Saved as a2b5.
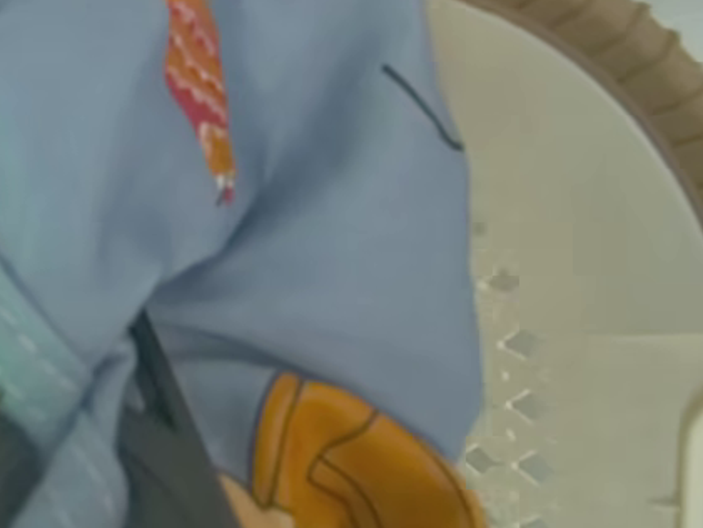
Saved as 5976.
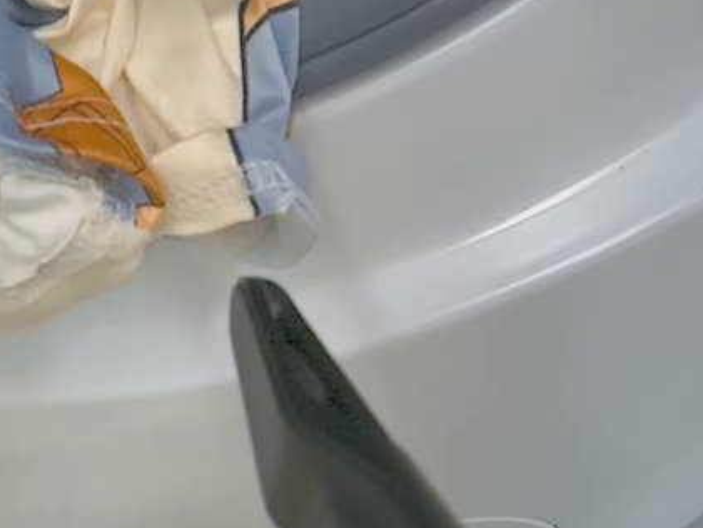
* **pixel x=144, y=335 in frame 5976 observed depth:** 23.8 cm.
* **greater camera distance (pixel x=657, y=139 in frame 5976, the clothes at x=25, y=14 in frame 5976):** Pixel x=657, y=139 in frame 5976.
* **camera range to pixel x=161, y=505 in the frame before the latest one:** 7.2 cm.
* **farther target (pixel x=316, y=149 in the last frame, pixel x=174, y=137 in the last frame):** Pixel x=316, y=149 in the last frame.
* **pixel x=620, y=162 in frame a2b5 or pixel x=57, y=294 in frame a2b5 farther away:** Pixel x=620, y=162 in frame a2b5.
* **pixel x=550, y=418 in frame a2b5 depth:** 16.9 cm.
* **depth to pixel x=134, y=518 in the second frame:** 29.4 cm.
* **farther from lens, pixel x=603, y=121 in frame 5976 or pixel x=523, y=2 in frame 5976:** Pixel x=603, y=121 in frame 5976.
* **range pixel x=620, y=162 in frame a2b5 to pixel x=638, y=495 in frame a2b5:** 5.6 cm.
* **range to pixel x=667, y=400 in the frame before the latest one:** 15.5 cm.
